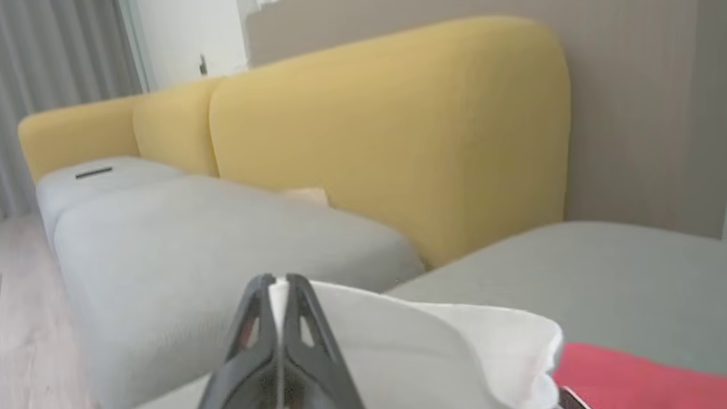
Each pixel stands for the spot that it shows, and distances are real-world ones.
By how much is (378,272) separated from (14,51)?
3353 millimetres

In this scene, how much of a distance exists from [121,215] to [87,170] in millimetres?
1068

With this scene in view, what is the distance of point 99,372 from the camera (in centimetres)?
59.2

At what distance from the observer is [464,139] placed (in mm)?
794

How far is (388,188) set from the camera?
0.930 m

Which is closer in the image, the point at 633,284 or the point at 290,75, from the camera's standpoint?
the point at 633,284

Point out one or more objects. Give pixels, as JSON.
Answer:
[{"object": "white panel", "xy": [426, 378]}]

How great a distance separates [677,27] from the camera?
812mm

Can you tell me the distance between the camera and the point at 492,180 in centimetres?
82.7

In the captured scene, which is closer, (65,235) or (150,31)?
(65,235)

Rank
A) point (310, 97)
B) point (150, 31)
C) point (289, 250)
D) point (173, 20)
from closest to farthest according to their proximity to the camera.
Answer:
point (289, 250), point (310, 97), point (173, 20), point (150, 31)

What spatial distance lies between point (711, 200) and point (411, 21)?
73.6 cm

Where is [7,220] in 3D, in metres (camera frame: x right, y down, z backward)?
(-2.515, 0.089, -2.827)

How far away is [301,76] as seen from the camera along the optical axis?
1132 millimetres

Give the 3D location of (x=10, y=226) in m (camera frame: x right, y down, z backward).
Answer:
(-2.292, 0.125, -2.597)

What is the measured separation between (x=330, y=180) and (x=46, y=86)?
2.969m

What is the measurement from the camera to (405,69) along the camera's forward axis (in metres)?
0.856

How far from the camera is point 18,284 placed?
1635 mm
